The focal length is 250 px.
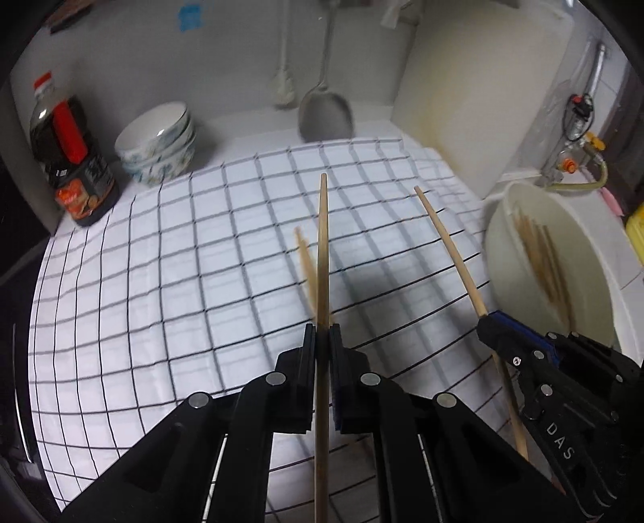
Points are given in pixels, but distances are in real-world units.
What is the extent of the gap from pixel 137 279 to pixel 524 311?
1.384 feet

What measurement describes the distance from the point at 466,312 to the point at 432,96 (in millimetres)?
380

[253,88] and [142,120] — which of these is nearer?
[142,120]

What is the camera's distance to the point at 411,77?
1.159 feet

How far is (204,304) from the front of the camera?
0.217m

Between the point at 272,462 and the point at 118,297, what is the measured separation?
0.232m

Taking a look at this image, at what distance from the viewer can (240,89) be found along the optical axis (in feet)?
1.011

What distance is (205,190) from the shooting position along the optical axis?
0.280 metres

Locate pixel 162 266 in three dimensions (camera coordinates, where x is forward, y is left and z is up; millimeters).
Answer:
(232, 174, 3)

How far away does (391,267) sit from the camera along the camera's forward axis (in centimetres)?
25.9

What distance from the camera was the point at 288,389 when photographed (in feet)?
0.248

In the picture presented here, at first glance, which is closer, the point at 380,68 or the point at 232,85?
the point at 232,85

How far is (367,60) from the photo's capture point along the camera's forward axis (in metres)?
0.331

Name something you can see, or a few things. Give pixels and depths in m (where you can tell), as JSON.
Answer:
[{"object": "hanging ladle", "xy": [324, 117], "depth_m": 0.320}, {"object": "checked cloth", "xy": [161, 282], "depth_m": 0.222}, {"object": "cream tub", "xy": [596, 258]}]

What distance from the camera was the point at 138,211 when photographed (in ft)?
0.835

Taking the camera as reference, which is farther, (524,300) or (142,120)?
(142,120)

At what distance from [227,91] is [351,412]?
0.437 meters

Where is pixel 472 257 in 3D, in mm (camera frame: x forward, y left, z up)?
(274, -193, 14)
